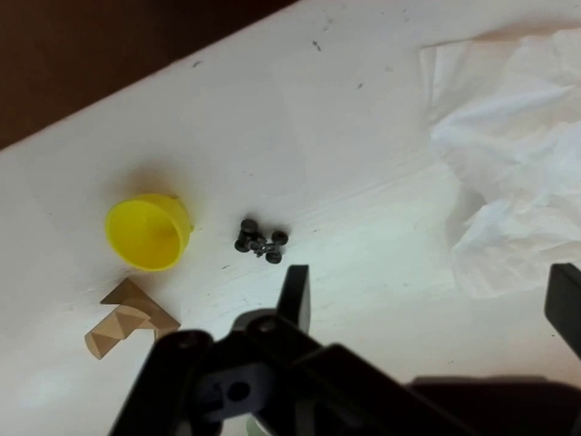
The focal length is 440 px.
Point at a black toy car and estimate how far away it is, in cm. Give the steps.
Pixel: (261, 242)
Edge pixels: (239, 232), (283, 249)
Size in pixels = sqrt((283 - 239)^2 + (249 - 232)^2) = 47 px
Physical size: about 3.8 cm
Depth = focal length * physical size / size in pixels = 440 * 3.8 / 47 = 35.6 cm
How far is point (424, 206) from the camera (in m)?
0.335
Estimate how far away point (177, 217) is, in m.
0.332
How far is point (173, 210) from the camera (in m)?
0.334
